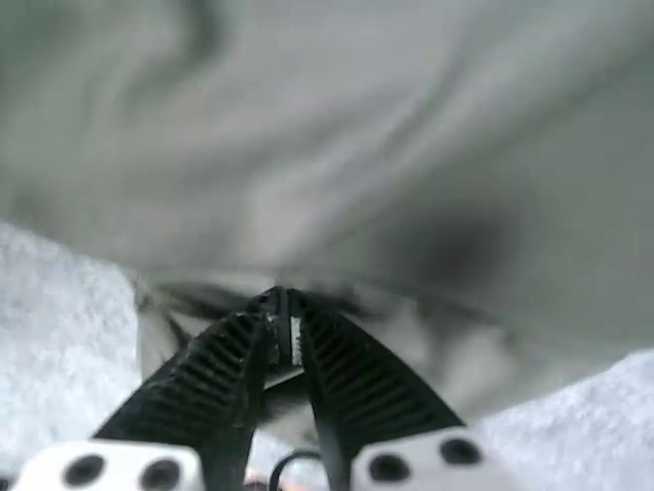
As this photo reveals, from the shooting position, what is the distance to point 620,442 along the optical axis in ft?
0.571

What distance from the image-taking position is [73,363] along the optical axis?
15.9 cm

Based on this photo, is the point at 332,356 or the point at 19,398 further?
the point at 19,398

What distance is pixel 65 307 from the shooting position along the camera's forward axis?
14.4cm

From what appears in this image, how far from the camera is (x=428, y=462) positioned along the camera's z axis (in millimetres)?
74

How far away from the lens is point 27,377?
0.166 meters

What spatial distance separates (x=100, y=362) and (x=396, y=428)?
0.115m

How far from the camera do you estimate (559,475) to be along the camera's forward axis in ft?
0.618

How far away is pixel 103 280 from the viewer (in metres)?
0.137

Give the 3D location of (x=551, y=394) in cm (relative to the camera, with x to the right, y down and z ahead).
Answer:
(7.7, 5.2, 15.6)

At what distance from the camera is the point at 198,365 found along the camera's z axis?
0.326 ft

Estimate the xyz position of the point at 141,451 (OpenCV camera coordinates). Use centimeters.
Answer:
(-2.9, 3.5, 7.6)

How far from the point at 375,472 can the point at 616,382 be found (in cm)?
12.1

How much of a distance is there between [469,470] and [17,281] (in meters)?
0.133

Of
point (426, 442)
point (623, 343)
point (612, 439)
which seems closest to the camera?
point (426, 442)

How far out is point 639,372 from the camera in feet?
0.499

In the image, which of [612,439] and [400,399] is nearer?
[400,399]

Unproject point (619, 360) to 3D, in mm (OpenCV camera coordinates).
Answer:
(96, 39, 149)

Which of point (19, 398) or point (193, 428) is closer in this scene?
point (193, 428)

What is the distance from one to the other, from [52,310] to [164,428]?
0.083 m

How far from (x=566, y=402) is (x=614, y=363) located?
0.074ft

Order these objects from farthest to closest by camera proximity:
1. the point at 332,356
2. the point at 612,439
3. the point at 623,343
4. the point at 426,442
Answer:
the point at 612,439 > the point at 623,343 > the point at 332,356 > the point at 426,442

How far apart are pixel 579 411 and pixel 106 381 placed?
167 mm
